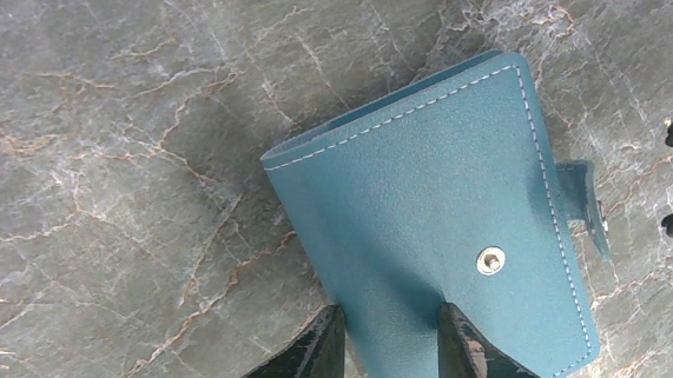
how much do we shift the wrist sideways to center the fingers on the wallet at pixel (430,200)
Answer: 11 mm to the right
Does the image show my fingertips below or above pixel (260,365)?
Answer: above
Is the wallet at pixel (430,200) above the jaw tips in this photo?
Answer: yes
